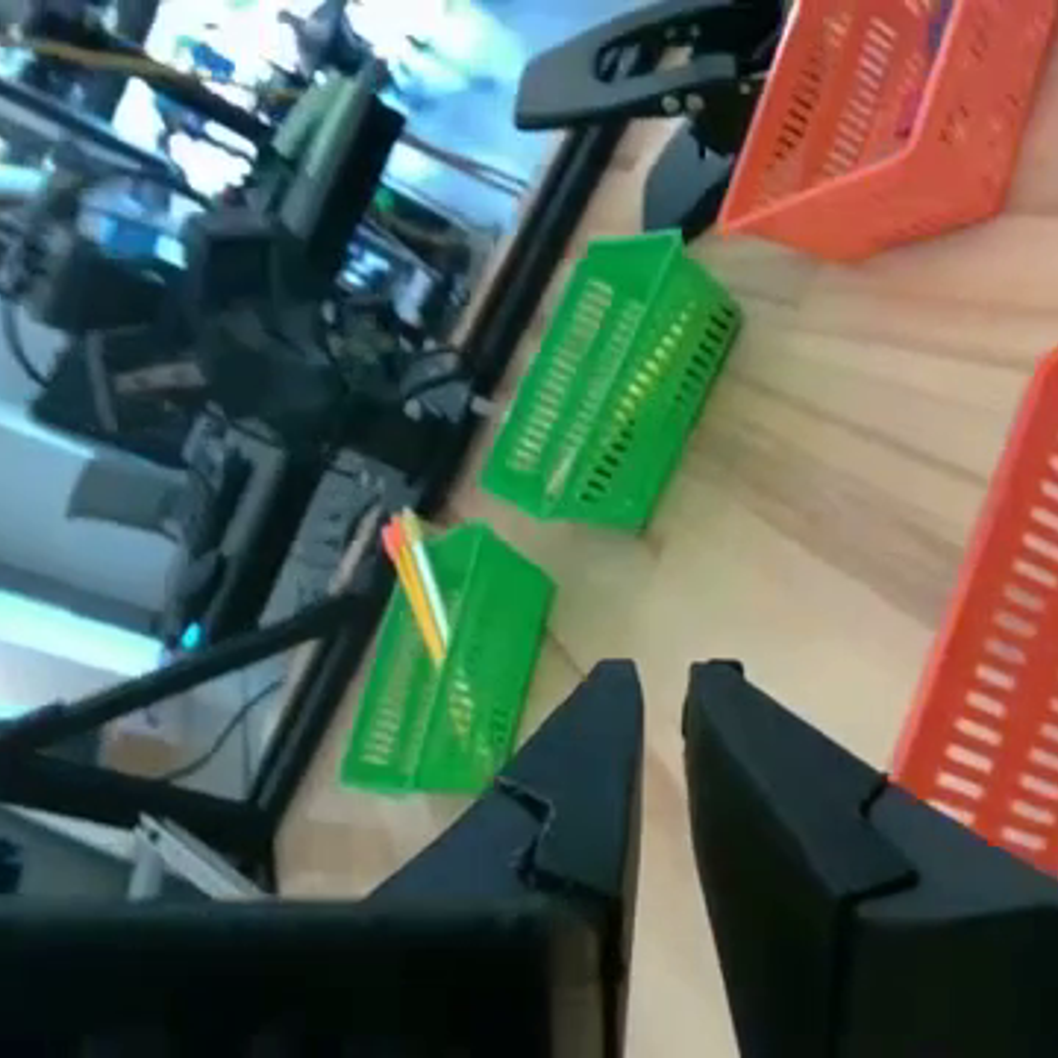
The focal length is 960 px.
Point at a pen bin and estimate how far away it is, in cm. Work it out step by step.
Pixel: (442, 709)
Opposite edges: (418, 787), (489, 530)
Size in pixels = sqrt((489 - 418)**2 + (787 - 530)**2) = 267 px
Real size ~ 14.0 cm
Depth = focal length * real size / size in pixels = 960 * 14.0 / 267 = 50.3 cm
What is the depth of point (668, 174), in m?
0.59
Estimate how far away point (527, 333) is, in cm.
74.2
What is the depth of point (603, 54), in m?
0.53
